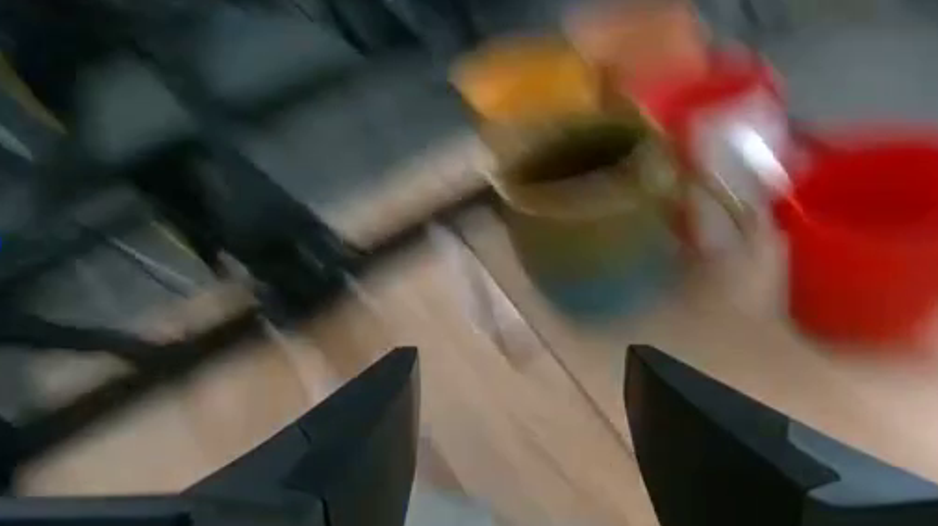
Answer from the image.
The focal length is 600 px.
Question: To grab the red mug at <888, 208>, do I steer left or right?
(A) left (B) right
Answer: B

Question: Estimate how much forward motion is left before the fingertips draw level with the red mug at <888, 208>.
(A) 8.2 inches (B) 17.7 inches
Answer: A

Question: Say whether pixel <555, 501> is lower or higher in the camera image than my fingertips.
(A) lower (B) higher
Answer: A

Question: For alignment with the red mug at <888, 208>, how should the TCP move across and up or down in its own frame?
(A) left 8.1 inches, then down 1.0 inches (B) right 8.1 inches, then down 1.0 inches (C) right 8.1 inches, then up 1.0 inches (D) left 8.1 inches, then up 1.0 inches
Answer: B

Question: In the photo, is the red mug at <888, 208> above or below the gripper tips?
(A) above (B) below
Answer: A

